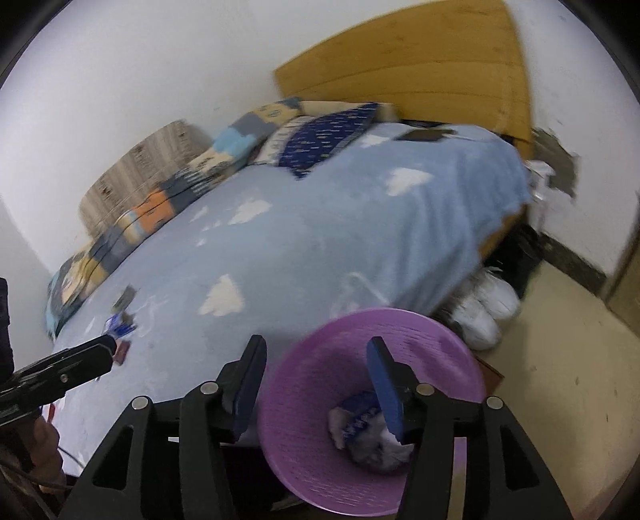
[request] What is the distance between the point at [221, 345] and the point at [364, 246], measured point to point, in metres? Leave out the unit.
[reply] 0.247
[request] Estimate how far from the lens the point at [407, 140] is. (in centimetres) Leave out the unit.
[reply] 50.1
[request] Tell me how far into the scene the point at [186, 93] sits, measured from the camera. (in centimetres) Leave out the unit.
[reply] 93.4
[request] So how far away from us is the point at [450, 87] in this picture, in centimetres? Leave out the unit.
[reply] 43.2
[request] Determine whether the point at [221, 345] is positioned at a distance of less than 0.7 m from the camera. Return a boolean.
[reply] True
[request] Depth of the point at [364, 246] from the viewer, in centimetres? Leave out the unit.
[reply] 34.9
